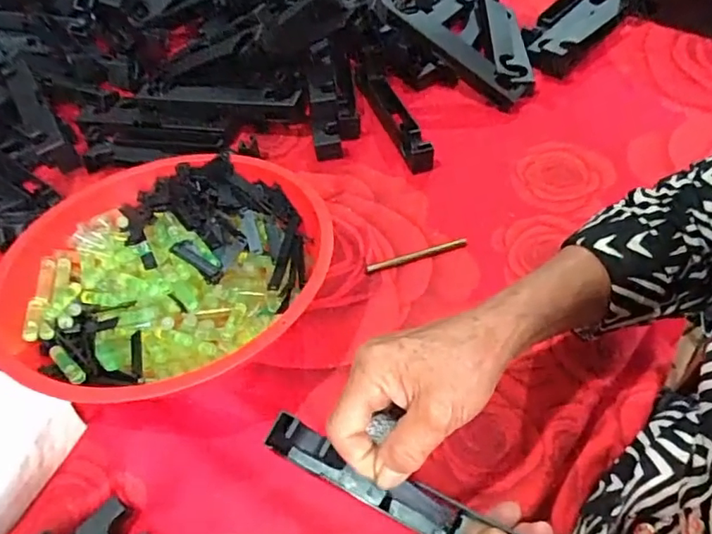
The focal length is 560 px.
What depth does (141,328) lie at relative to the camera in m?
0.434

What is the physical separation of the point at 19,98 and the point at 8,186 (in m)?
0.123

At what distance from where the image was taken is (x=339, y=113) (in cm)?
64.2

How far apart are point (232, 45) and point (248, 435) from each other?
1.520ft

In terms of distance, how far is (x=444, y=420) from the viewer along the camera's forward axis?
28.4cm

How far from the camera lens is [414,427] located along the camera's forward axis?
28.5 centimetres

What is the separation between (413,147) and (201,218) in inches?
9.27

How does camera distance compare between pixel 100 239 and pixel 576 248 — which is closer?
pixel 576 248

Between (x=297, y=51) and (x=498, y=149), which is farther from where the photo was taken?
(x=297, y=51)

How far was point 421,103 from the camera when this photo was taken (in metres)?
0.691

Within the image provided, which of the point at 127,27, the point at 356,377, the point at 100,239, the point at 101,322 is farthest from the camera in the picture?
the point at 127,27

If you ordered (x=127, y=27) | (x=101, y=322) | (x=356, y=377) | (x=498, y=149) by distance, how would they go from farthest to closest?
(x=127, y=27)
(x=498, y=149)
(x=101, y=322)
(x=356, y=377)

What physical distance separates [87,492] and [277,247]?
0.218m

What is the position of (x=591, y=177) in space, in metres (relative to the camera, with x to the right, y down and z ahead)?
(0.240, -0.091, 0.561)

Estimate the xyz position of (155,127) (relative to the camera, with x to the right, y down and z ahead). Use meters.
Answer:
(-0.237, -0.165, 0.676)

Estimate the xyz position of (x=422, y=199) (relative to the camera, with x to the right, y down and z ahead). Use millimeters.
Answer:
(68, -70, 570)

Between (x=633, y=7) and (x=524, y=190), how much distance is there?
381mm

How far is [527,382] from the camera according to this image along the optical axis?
1.339 ft

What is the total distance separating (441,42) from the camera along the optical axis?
0.650m

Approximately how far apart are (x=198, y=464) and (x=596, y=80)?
63.5 cm

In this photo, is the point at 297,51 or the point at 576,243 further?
the point at 297,51

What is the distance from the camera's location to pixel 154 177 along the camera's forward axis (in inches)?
20.35

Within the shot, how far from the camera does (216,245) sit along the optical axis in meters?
0.474
